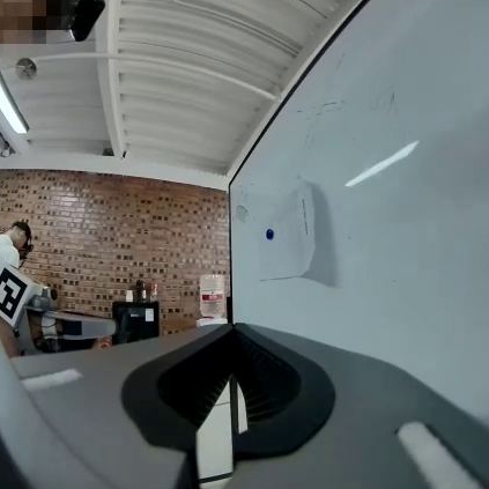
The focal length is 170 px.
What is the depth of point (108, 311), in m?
1.55
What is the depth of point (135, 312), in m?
1.36
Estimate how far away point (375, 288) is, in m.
0.18
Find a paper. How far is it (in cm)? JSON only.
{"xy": [287, 234], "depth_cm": 36.5}
